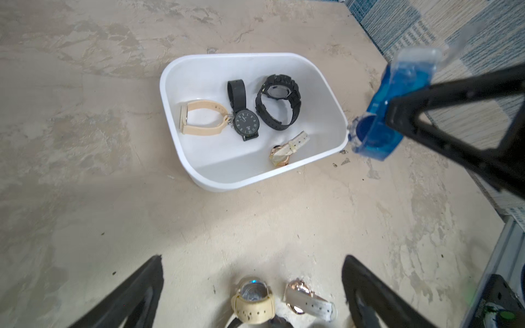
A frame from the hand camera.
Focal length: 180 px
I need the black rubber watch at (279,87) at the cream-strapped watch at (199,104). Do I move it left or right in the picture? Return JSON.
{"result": "left"}
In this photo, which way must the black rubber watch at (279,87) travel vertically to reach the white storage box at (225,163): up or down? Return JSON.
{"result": "down"}
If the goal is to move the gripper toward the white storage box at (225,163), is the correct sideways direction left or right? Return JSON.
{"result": "left"}
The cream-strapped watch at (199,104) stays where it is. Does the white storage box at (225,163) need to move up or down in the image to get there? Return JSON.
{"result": "up"}
